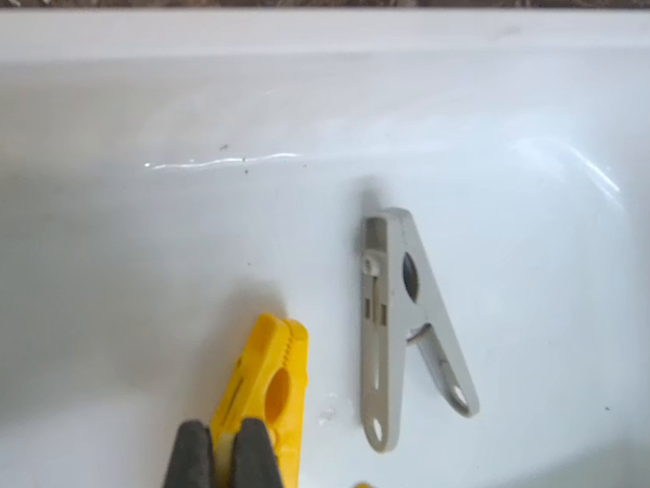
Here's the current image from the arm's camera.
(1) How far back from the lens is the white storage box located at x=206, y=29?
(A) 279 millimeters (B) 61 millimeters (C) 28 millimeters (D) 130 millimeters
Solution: B
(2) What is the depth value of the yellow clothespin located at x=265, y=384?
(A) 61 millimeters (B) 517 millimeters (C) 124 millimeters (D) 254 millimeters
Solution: C
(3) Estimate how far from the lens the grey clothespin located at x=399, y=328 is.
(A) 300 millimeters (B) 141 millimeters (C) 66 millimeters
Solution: B
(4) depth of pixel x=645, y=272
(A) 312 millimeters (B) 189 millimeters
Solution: B
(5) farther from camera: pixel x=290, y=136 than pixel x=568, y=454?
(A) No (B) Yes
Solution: A
